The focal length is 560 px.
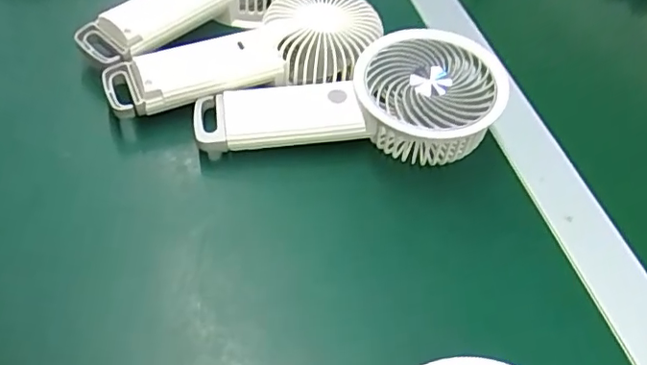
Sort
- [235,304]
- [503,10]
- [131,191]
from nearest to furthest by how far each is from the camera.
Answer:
1. [235,304]
2. [131,191]
3. [503,10]

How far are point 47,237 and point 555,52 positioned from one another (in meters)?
1.284

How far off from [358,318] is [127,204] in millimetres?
144

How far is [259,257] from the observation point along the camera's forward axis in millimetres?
298

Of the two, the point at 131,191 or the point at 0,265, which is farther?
the point at 131,191

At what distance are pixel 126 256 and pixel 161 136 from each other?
85mm

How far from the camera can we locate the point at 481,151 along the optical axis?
346mm

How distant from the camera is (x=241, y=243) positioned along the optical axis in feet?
0.998

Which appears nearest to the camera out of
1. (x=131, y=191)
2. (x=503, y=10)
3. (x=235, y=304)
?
(x=235, y=304)

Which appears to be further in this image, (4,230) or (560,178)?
(560,178)

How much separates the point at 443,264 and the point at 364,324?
0.056 m

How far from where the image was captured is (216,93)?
340 millimetres

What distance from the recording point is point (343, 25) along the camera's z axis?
363 mm

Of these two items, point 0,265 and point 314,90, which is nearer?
point 0,265

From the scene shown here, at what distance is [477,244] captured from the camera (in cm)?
31.4

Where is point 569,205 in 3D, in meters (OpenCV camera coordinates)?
(0.149, 0.014, 0.337)

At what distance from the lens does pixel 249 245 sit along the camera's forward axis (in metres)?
0.303

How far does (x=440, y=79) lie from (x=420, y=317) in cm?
14.5

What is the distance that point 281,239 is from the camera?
1.003 feet

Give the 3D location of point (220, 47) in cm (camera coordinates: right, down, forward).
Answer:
(-6.6, -8.6, 35.6)

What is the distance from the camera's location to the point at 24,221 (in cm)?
30.3

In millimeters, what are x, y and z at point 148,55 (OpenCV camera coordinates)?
(-109, -79, 345)

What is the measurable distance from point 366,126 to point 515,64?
113.2 cm
